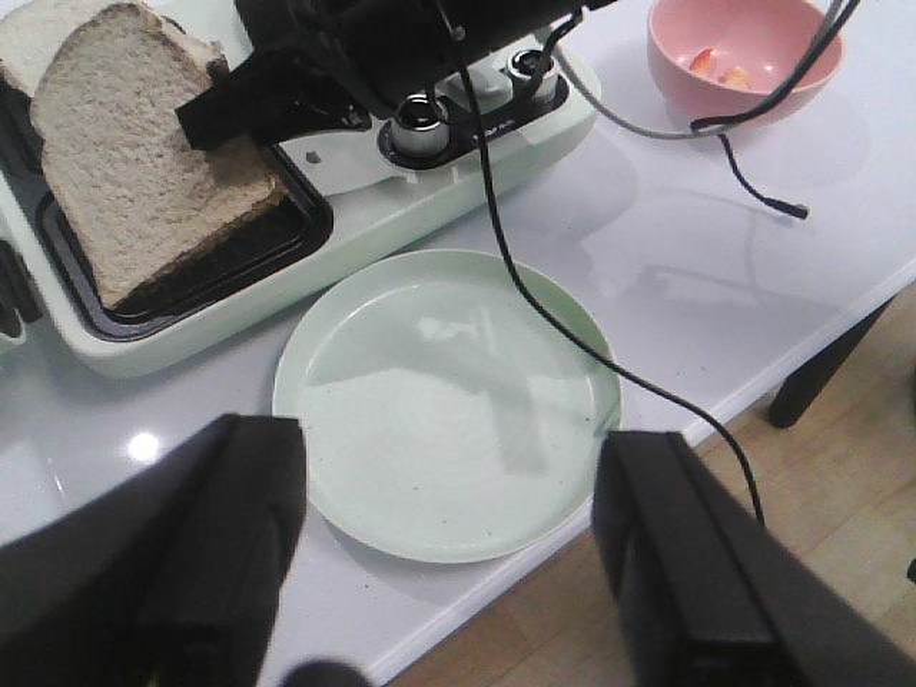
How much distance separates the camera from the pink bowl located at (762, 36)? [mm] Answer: About 535mm from the camera.
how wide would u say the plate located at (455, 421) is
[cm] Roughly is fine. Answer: Around 18cm, I'd say.
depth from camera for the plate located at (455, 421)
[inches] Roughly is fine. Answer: About 15in from the camera.
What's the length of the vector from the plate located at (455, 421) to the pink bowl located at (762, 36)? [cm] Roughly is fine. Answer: Just about 39cm.
